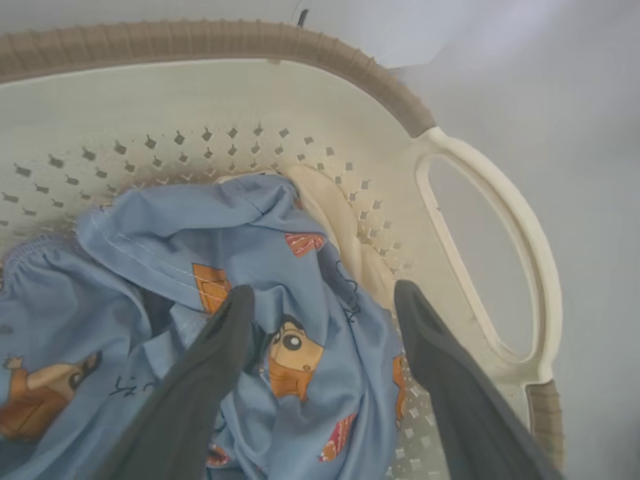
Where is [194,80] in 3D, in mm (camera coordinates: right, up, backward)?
(-48, 61, -130)

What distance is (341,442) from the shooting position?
0.143m

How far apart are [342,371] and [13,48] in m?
0.163

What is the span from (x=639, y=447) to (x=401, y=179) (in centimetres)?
44.8

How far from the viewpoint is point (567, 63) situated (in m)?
0.454

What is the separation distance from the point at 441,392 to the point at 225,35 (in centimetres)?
13.3

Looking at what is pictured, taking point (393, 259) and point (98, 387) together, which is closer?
point (98, 387)

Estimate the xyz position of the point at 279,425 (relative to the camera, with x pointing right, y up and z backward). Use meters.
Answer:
(-0.019, -0.088, -0.152)

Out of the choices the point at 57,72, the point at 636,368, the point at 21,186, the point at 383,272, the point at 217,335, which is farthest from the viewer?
the point at 636,368

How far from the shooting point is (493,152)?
35.9 cm

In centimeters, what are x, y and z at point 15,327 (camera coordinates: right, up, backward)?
(-12.2, -3.5, -13.0)

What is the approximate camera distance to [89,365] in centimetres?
13.9

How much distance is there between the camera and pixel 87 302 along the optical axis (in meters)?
0.149

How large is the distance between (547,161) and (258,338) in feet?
1.322

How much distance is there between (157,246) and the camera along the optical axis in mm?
161

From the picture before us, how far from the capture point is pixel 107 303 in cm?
15.3

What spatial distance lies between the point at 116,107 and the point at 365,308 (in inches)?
5.20

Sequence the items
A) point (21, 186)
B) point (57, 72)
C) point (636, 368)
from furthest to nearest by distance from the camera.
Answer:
point (636, 368) → point (21, 186) → point (57, 72)

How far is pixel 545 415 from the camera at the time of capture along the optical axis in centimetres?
12.7

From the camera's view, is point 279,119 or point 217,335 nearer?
point 217,335

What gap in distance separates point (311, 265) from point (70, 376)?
0.109 metres

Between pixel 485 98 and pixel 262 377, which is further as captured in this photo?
pixel 485 98

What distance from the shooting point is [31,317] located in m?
0.136
